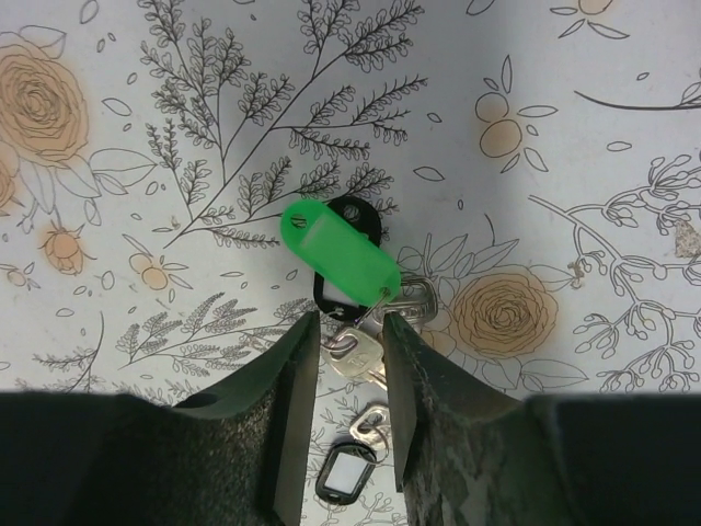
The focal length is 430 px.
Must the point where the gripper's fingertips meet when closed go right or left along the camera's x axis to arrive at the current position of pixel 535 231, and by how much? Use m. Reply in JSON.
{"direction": "right", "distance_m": 0.062}

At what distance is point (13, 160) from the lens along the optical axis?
15.7 centimetres

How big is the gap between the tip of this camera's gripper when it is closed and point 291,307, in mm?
31

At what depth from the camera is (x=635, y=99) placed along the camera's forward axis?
124 millimetres

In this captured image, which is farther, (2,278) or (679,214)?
(2,278)

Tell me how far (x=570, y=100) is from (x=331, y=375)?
0.133m

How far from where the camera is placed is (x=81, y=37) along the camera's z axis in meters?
0.135

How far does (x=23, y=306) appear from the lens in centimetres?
18.7

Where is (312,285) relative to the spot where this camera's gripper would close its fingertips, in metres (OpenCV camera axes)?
(-0.015, -0.012, 0.014)

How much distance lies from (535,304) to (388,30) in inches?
4.13

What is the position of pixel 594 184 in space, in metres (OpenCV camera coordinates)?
(0.077, -0.027, 0.136)

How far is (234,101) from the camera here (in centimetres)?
13.8

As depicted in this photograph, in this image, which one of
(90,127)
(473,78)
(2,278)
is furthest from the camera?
(2,278)

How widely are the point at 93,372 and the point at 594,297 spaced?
216mm

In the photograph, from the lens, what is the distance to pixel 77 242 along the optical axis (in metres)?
0.169

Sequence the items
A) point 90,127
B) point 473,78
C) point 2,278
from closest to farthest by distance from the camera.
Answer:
point 473,78
point 90,127
point 2,278

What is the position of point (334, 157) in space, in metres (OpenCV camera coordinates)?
(-0.007, -0.037, 0.142)

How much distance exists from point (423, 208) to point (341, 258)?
3.3 centimetres

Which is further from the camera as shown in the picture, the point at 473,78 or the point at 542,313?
the point at 542,313

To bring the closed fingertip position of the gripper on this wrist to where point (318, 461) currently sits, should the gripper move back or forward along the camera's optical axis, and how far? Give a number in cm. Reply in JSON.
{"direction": "forward", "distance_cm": 5.7}

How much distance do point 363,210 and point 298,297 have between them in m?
0.045

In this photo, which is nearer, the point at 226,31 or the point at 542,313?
the point at 226,31

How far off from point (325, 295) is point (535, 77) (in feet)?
0.327

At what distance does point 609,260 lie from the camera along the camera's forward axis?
146 mm

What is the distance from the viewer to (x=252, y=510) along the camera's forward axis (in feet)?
0.209

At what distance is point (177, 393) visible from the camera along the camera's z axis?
7.80 inches

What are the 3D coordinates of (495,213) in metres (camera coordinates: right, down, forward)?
(0.047, -0.018, 0.144)
